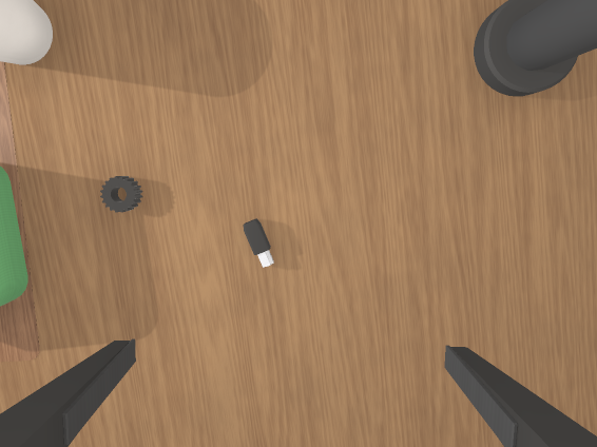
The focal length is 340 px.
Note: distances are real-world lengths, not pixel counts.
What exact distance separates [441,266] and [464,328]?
0.072m

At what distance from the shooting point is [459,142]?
0.340 meters

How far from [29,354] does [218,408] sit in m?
0.207

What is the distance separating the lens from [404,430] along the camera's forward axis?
0.388 m

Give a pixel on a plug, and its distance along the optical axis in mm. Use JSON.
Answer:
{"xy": [258, 241], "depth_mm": 336}

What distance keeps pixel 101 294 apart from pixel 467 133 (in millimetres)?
407

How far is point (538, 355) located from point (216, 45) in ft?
1.506

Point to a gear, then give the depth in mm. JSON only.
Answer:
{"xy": [114, 197], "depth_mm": 329}

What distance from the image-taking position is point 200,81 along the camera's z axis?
32.3cm

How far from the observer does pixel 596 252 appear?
1.191 feet

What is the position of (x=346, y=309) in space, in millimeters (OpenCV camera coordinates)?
(49, 88, 364)

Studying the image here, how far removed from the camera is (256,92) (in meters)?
0.326

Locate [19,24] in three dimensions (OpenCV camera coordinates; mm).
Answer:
(-230, -164, 263)

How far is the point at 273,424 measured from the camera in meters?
0.382

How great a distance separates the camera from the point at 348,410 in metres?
0.382

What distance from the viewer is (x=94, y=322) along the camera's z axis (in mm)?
358
